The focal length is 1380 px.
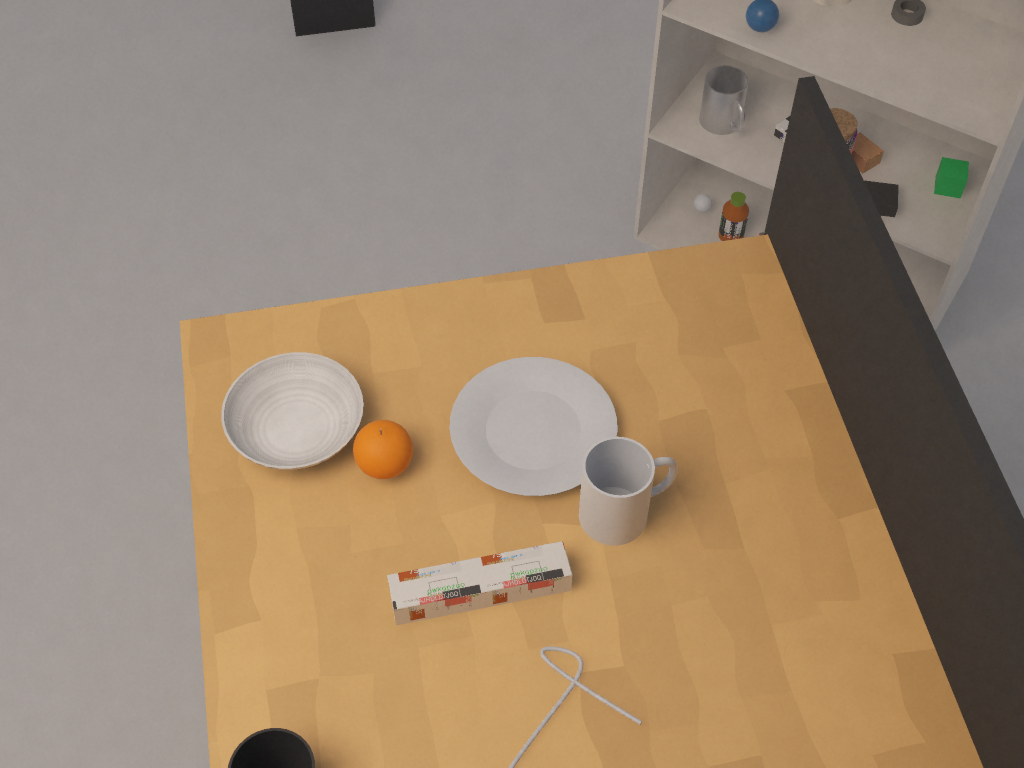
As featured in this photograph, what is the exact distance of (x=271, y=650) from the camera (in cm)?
153.1

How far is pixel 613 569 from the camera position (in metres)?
1.591

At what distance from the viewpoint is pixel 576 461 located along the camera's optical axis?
1.666 m

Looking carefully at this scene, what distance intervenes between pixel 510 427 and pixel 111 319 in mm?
1377

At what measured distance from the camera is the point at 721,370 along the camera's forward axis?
1758 mm

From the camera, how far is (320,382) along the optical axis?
1.725 metres

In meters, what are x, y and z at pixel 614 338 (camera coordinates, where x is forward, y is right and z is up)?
(1.788, 0.132, 0.059)

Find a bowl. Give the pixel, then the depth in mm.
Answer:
(292,410), 1715 mm

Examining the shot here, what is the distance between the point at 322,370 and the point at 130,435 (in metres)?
1.043

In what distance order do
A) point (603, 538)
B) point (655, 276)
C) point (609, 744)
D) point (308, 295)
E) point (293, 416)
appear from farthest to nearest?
1. point (308, 295)
2. point (655, 276)
3. point (293, 416)
4. point (603, 538)
5. point (609, 744)

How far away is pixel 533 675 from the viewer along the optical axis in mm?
1514

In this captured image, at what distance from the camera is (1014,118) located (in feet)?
7.222

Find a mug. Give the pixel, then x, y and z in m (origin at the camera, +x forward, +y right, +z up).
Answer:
(619,477), at (1.633, 0.127, -0.110)

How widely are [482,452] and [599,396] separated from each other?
16.5cm

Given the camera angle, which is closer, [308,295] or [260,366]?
[260,366]

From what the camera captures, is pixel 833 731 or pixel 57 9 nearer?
pixel 833 731

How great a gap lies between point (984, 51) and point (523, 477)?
127.9 cm

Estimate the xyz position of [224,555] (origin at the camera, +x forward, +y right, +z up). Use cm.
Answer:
(160.1, -33.3, -19.8)

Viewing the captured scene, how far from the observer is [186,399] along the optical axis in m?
1.730
